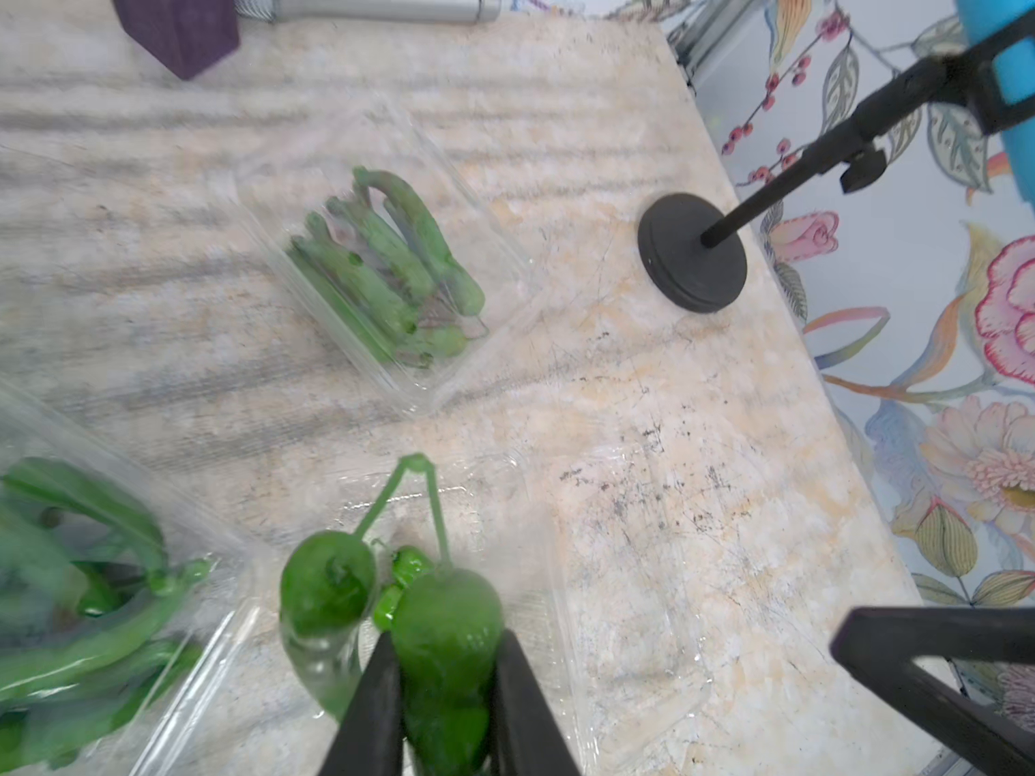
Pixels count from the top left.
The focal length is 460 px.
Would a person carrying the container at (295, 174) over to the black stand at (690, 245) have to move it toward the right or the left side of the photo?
Right.

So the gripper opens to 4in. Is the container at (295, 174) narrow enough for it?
No.

